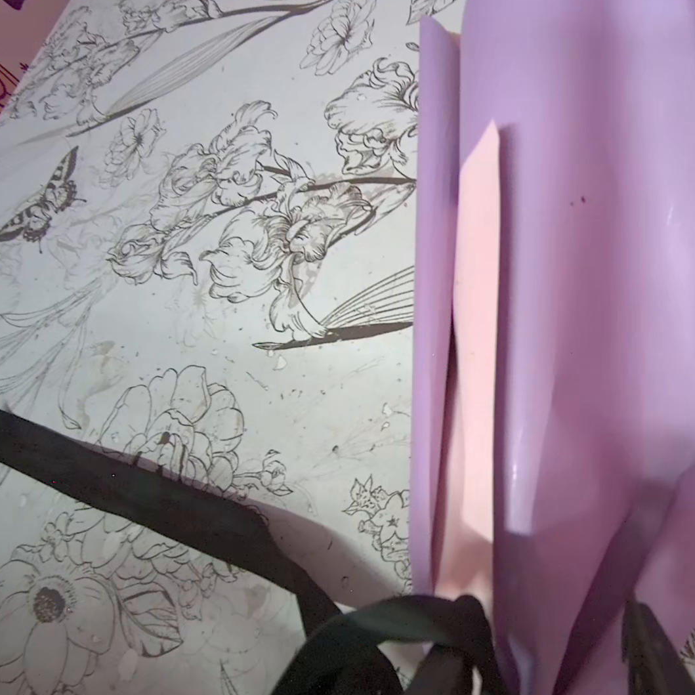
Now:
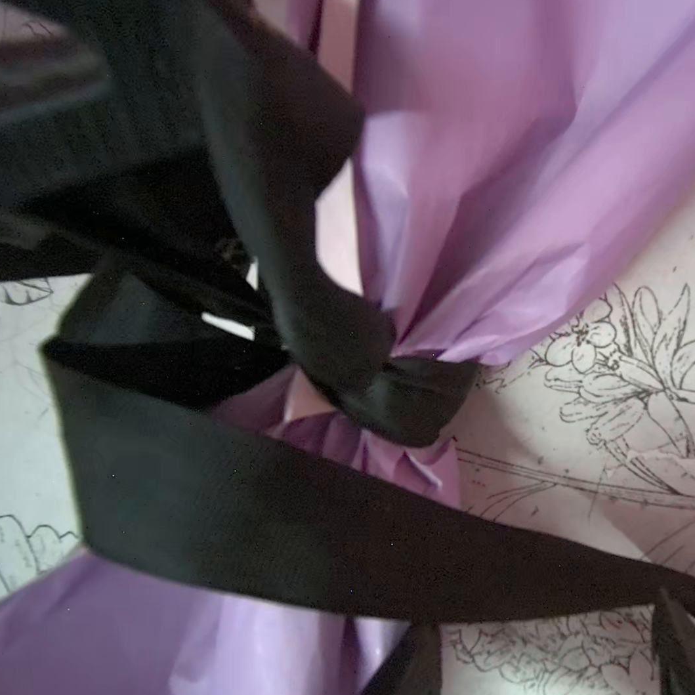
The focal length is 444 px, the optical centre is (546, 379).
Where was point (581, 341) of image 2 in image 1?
hidden
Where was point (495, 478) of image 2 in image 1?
out of view
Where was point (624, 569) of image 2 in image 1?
out of view
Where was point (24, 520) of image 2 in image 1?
out of view
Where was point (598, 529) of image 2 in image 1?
out of view
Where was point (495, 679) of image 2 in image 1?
out of view
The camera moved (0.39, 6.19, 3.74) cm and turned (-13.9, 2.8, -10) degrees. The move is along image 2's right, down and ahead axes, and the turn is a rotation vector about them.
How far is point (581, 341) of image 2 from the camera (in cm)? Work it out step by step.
Same point in image 1: hidden, so can't triangulate
Estimated depth ≈ 13.4 cm
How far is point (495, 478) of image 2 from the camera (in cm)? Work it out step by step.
Same point in image 1: out of view, so can't triangulate
Estimated depth ≈ 13.5 cm
